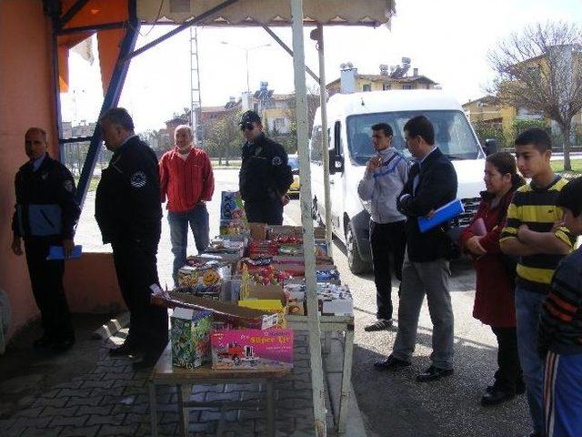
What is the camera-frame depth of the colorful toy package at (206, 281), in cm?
370.9
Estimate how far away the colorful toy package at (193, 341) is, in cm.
300.6
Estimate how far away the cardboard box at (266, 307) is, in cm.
339.8
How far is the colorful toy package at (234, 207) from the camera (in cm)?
607.0
